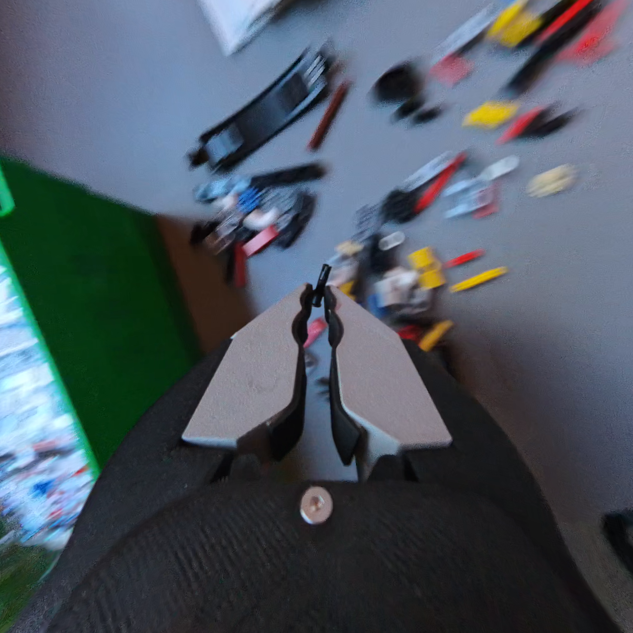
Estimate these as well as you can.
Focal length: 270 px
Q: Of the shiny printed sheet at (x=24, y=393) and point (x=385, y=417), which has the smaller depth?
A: point (x=385, y=417)
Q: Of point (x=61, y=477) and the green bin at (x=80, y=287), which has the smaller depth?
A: the green bin at (x=80, y=287)
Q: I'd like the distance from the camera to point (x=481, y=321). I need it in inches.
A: It's roughly 6.6 in from the lens.
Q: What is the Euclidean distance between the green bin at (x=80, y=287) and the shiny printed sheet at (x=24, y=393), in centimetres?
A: About 10.8 cm, straight-line.
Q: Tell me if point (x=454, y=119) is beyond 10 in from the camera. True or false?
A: false
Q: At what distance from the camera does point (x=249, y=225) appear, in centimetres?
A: 18.3 cm.
